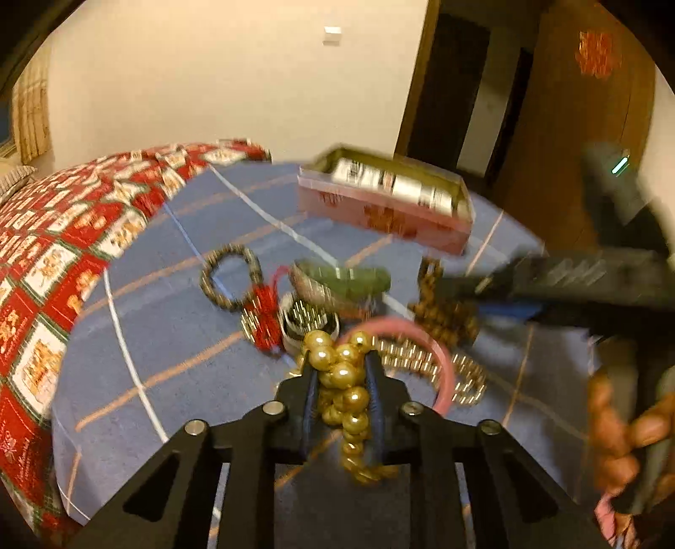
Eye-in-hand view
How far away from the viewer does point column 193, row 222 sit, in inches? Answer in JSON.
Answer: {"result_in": 9.3}
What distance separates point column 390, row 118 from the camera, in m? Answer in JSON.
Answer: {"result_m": 1.149}
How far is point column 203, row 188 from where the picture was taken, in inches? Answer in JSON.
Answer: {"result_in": 11.3}
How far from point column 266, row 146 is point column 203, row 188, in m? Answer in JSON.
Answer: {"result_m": 1.244}
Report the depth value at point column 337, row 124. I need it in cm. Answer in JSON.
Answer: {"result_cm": 119.3}
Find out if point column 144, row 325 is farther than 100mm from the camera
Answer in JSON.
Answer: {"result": true}
